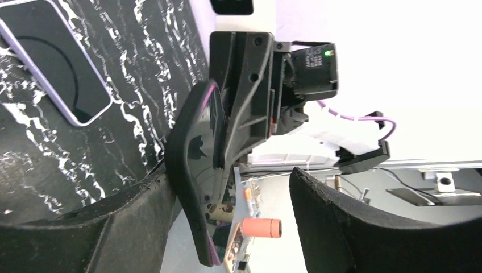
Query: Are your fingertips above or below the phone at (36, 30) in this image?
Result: Below
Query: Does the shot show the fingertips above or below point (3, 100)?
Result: Below
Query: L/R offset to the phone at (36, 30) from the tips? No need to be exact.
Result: Left 23 cm
